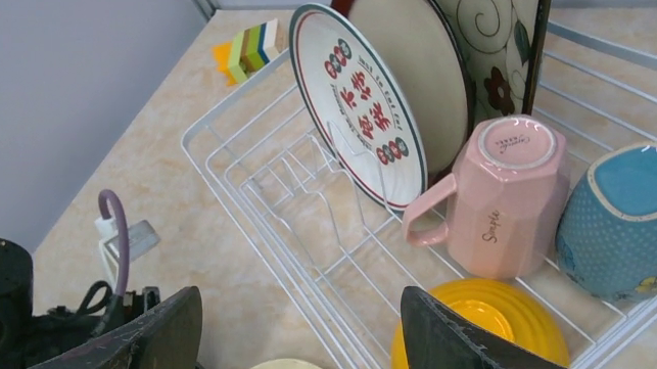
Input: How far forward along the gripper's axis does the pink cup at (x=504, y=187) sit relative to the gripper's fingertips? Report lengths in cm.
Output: 12.3 cm
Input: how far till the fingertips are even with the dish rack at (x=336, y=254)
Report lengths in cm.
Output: 20.0 cm
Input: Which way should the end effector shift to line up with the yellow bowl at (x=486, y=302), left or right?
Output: right
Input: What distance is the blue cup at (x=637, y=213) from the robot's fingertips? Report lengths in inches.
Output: 8.2 in
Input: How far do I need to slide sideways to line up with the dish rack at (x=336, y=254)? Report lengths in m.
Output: right by 0.028 m
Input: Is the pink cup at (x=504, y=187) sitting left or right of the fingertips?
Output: right
